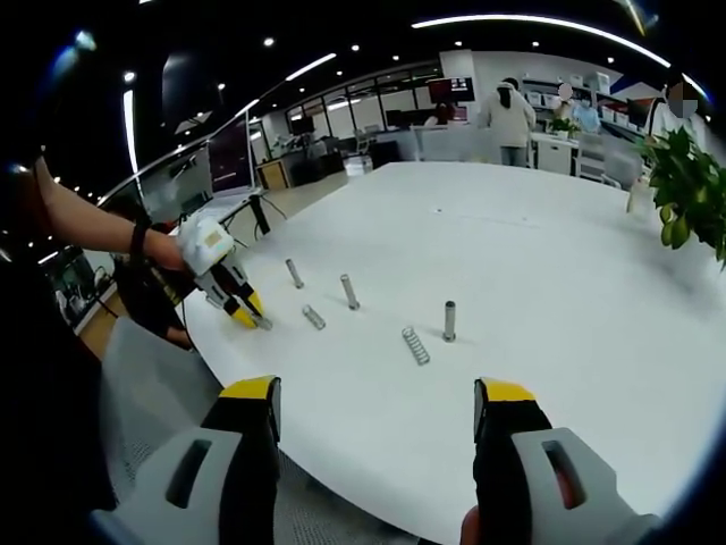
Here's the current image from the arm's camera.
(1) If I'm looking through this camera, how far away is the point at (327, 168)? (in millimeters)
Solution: 4966 mm
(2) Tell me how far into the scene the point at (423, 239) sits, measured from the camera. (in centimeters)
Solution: 48 cm
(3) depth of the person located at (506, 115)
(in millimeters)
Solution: 1664 mm
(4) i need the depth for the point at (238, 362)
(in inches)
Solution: 12 in
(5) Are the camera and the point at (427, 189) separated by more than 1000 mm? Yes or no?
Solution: No
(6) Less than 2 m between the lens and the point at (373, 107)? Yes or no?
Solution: No
